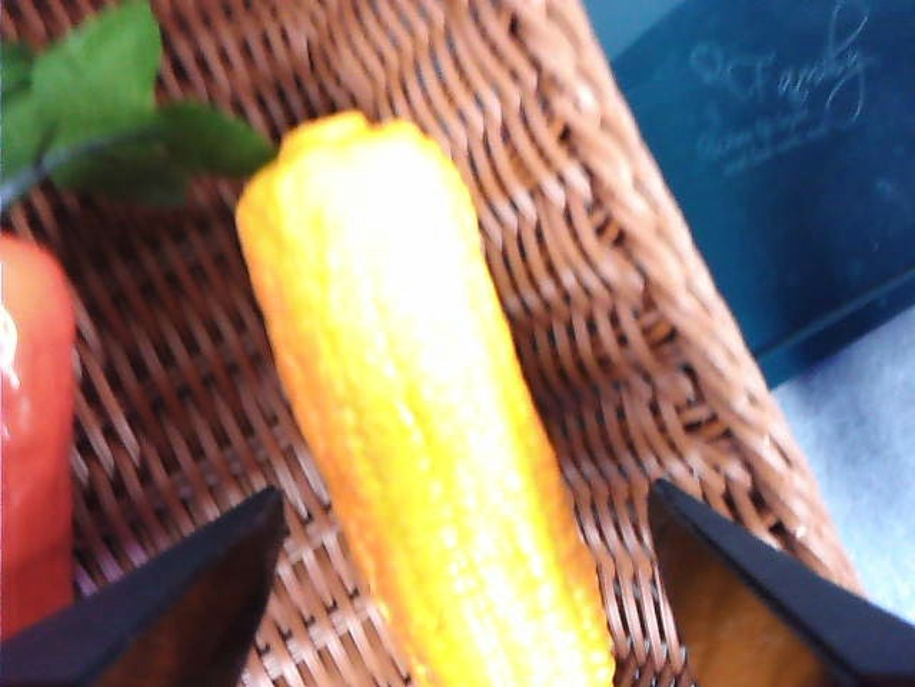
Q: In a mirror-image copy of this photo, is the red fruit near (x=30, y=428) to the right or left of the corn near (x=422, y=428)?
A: right
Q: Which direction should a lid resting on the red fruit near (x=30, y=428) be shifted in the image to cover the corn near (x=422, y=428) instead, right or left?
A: right
